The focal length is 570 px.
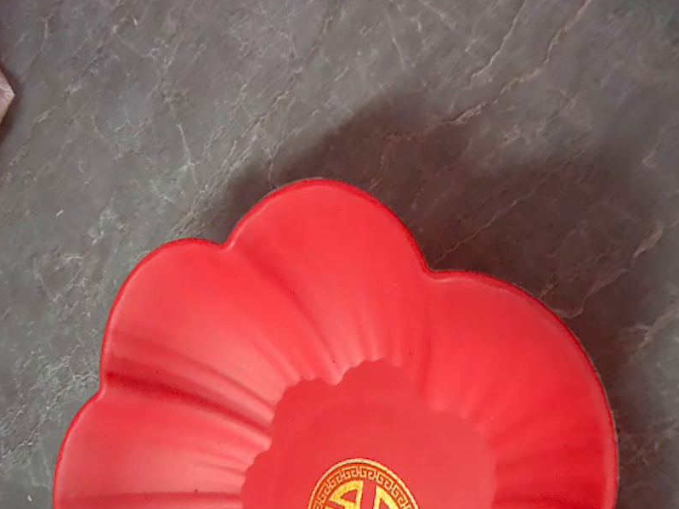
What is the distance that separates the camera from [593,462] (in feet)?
0.471

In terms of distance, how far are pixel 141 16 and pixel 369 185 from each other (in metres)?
0.183

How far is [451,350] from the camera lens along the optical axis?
202 millimetres

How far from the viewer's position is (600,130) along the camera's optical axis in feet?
0.641

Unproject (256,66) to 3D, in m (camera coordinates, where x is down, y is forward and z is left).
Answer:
(-0.084, 0.303, 0.036)

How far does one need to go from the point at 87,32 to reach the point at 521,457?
0.341m

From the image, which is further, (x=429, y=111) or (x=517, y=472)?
(x=429, y=111)

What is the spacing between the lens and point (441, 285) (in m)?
0.179

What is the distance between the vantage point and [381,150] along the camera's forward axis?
0.830 ft

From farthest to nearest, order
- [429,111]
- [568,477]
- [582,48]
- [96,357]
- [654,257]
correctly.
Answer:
1. [96,357]
2. [429,111]
3. [582,48]
4. [654,257]
5. [568,477]

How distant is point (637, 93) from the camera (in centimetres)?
18.9

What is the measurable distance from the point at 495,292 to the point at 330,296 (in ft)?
0.284

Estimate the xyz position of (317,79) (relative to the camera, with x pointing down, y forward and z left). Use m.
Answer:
(-0.074, 0.279, 0.007)

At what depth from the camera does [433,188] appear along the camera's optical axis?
0.235 meters

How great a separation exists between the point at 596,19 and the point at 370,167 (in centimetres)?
10.6

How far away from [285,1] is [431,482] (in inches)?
8.57

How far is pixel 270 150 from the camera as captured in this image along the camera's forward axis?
29.3 cm

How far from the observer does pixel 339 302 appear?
0.775 ft

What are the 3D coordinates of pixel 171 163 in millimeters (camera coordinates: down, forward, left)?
(-43, 335, 83)

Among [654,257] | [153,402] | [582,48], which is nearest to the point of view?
[654,257]

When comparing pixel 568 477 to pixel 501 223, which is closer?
pixel 568 477

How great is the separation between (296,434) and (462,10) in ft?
0.608

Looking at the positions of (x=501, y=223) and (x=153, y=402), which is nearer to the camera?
(x=501, y=223)
